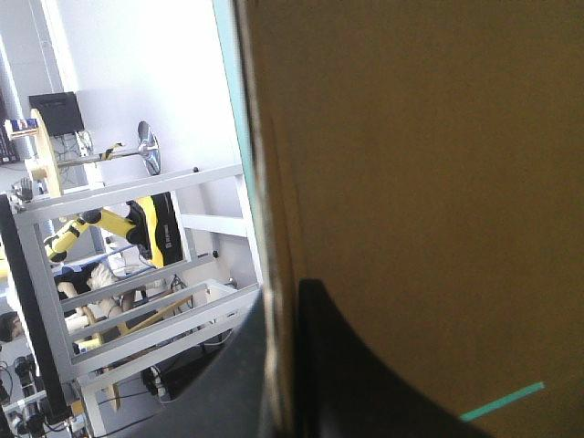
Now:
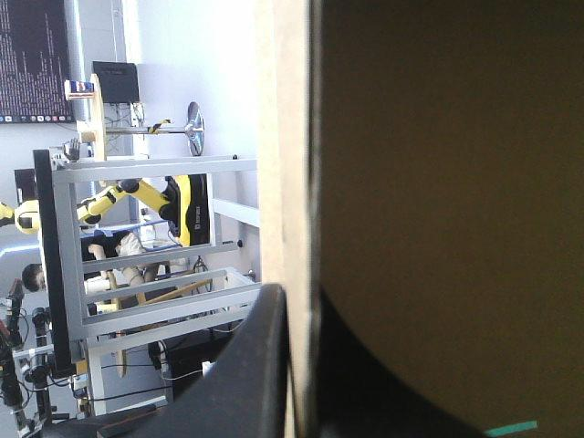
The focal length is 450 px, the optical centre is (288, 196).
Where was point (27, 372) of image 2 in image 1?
[20, 424]
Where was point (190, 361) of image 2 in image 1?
[186, 379]
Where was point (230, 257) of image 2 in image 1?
[207, 270]
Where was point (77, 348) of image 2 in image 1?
[69, 389]
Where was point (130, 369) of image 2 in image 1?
[123, 400]
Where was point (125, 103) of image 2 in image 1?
[69, 133]
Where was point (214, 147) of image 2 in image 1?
[172, 163]
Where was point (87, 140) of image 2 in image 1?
[37, 178]
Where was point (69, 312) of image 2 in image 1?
[55, 355]
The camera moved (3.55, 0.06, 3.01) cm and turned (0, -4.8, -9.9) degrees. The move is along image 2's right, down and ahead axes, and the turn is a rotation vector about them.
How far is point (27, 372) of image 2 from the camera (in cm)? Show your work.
In image 1: (20, 424)
Lens distortion: small
Without the rotation = (20, 424) rotated by (0, 4.8, 9.9) degrees = (36, 369)
Parallax in x = 36 - 27 = 9 px, too small to triangulate
Depth: about 262.0 cm
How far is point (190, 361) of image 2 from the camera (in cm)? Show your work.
In image 1: (186, 379)
Lens distortion: small
Without the rotation = (186, 379) rotated by (0, 4.8, 9.9) degrees = (196, 359)
Parallax in x = 196 - 190 = 6 px, too small to triangulate
Depth: about 324.1 cm
